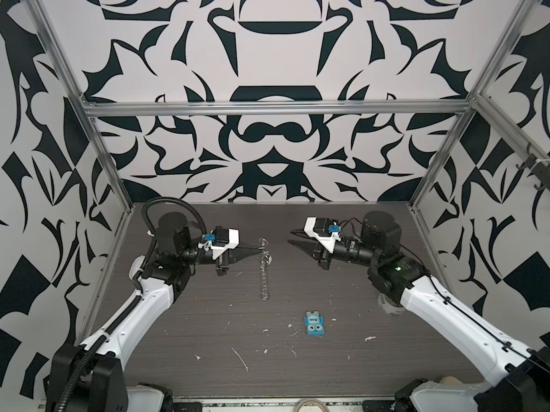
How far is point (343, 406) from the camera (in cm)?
78.3
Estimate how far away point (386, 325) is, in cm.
92.1
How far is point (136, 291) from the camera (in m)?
0.547
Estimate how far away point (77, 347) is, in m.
0.431
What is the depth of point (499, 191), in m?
0.844
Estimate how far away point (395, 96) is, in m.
0.943
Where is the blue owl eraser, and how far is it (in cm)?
(315, 323), 89.9 cm
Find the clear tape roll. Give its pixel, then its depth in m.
(328, 410), 0.758 m
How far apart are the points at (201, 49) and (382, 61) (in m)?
0.507
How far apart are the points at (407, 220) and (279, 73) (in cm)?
75.8
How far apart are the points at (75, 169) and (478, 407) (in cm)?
111.4
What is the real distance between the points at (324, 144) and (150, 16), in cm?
63.7
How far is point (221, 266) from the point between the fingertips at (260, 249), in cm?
10.3
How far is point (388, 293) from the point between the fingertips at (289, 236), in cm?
24.0
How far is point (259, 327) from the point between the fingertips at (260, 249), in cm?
32.8
